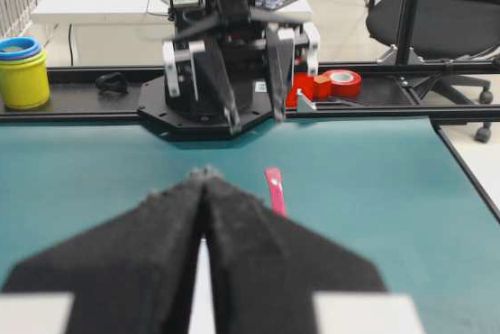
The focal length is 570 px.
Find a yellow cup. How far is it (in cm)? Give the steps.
Position in the image: (18, 78)
Edges: (18, 60), (26, 108)
Size in the image = sqrt((26 - 18)**2 + (108 - 60)**2) = 49 px
Real size ~ 7.3 cm
Depth = focal length * real size / size in the image = 570 * 7.3 / 49 = 84.9 cm
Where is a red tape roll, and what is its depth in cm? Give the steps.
Position in the image: (339, 82)
Edges: (331, 83), (360, 83)
Size in the image = 360 - 331 = 29 px
Real size ~ 4.5 cm
Depth = focal length * real size / size in the image = 570 * 4.5 / 29 = 88.4 cm
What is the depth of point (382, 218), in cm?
61.5
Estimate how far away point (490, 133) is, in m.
2.082
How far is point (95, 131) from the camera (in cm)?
78.3
